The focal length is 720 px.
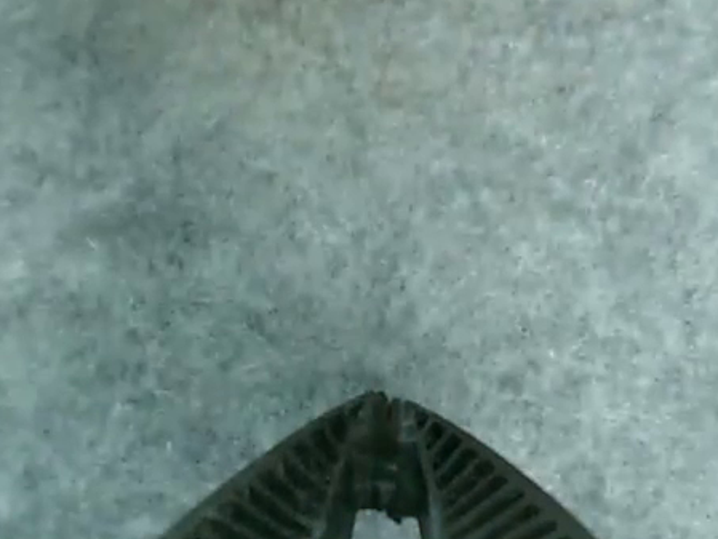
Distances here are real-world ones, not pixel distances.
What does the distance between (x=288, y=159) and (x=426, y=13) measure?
1.68 inches

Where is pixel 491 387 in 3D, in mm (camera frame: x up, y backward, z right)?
(-23, -135, 25)

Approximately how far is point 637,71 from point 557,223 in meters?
0.036

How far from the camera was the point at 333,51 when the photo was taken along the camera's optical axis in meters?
0.154

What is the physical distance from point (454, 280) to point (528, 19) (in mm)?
58

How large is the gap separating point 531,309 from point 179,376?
7.0 centimetres

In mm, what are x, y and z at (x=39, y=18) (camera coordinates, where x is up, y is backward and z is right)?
(54, -166, -69)

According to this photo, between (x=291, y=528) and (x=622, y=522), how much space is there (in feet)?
0.217

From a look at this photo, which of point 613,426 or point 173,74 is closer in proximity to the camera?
point 613,426

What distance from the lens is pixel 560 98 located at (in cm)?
14.5

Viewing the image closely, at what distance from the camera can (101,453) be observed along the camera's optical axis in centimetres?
14.5

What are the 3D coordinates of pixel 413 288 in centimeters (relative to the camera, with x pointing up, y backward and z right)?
(-0.4, -14.1, 1.1)

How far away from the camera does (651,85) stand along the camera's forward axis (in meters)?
0.142

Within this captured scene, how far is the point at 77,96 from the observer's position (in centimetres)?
16.1

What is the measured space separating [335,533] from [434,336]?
49mm

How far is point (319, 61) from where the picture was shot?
0.506 feet

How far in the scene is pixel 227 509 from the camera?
9.6 cm

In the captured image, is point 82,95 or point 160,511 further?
point 82,95

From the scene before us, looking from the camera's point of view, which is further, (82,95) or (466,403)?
(82,95)

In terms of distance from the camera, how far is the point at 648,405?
130 mm

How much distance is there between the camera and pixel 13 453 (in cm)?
14.8
